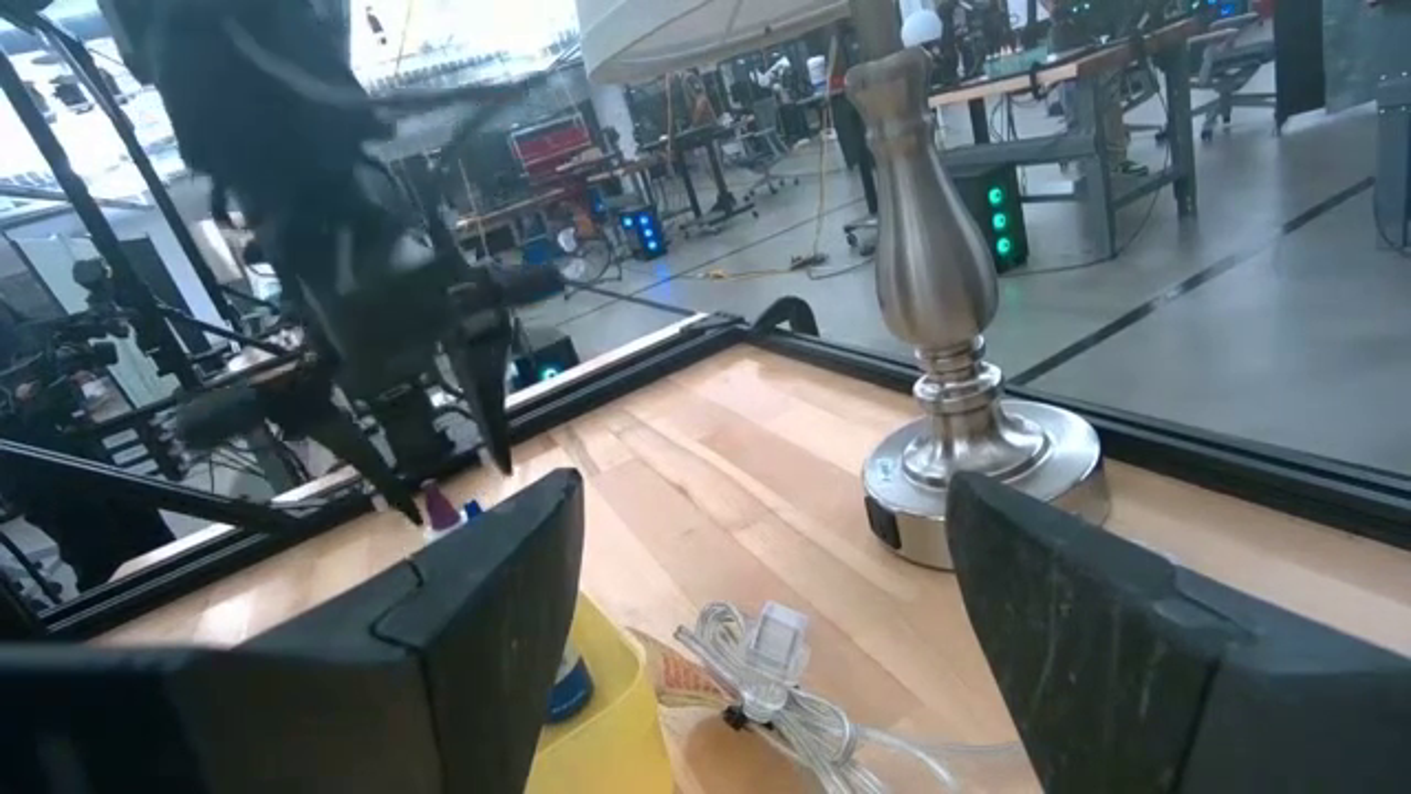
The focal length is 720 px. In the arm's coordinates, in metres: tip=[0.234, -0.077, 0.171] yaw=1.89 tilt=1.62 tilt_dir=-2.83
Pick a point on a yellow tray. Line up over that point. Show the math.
Yellow tray: pixel (600, 757)
Where the gripper would land: below the picture
Offset right in the picture ≈ -0.095 m
Offset up in the picture ≈ 0.108 m
Picture right, in the arm's axes = (cos(yaw), sin(yaw)) = (cos(1.89), sin(1.89)) = (-0.314, 0.949)
Picture up, in the arm's axes = (-sin(yaw), cos(yaw)) = (-0.949, -0.314)
Move = offset right · picture right + offset up · picture up = -0.095 · (-0.314, 0.949) + 0.108 · (-0.949, -0.314) = (-0.073, -0.124) m
Goal = tip + move = (0.234, -0.077) + (-0.073, -0.124) = (0.161, -0.201) m
Length of the move = √((-0.073)² + (-0.124)²) = 0.144 m
Already lined up (within 0.02 m)? 0.144 ≥ 0.02, so no
